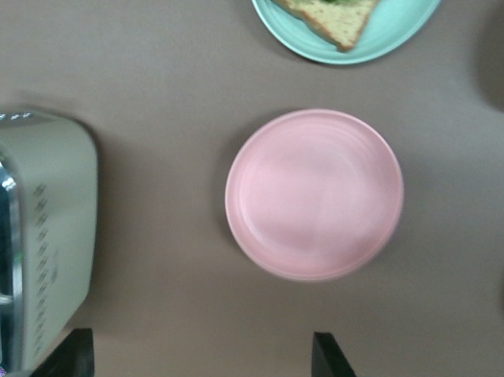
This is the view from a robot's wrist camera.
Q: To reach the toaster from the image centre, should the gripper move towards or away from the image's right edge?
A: Away from.
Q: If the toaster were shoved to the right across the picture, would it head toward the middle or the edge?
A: The middle.
